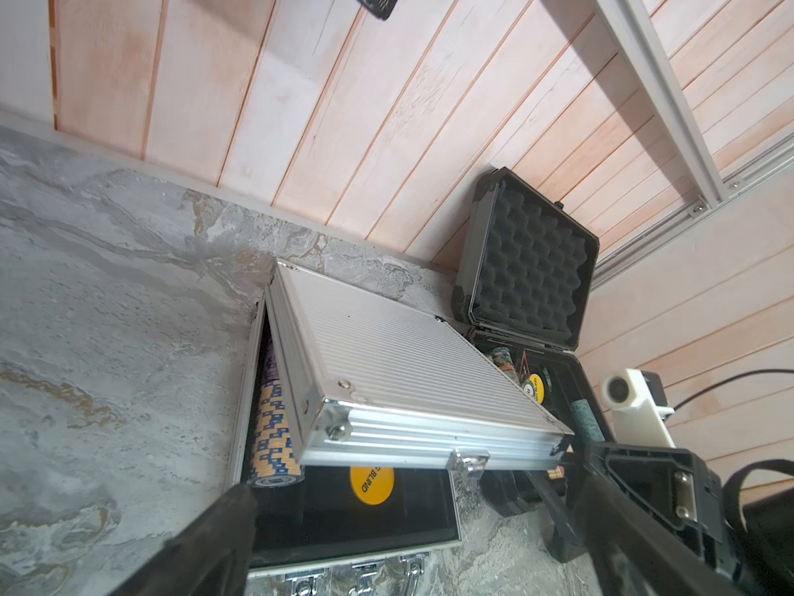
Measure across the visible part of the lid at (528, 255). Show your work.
Actual size ≈ 21.3 cm
Opposite edges: (511, 335), (542, 195)
Size in pixels = √((542 - 511)² + (335 - 195)²) = 143 px
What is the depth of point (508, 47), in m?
0.368
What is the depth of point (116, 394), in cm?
23.3
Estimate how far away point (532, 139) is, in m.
0.477
